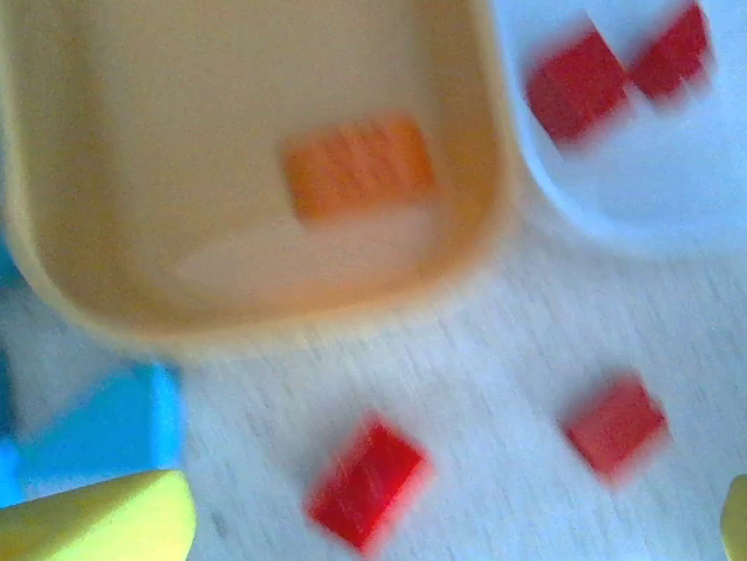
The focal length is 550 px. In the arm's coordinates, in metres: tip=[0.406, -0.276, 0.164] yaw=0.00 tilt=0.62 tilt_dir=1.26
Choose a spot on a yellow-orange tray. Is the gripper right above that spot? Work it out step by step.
Yellow-orange tray: at (181, 90)
Going straight down, the gripper lands at: (386, 416)
Gap right in the image ~ -0.091 m
Gap up in the image ~ 0.139 m
Image right, in the arm's axes = (cos(yaw), sin(yaw)) = (cos(0.00), sin(0.00)) = (1.000, 0.000)
Image up, in the arm's axes = (-sin(yaw), cos(yaw)) = (0.000, 1.000)
Move = gap right * image right + gap up * image up = -0.091 * (1.000, 0.000) + 0.139 * (0.000, 1.000) = (-0.091, 0.139) m
Target = tip + move = (0.406, -0.276) + (-0.091, 0.139) = (0.315, -0.137) m
Distance to move = sqrt((-0.091)**2 + 0.139**2) = 0.166 m
Lined up (within 0.02 m)? 0.166 >= 0.02, so no
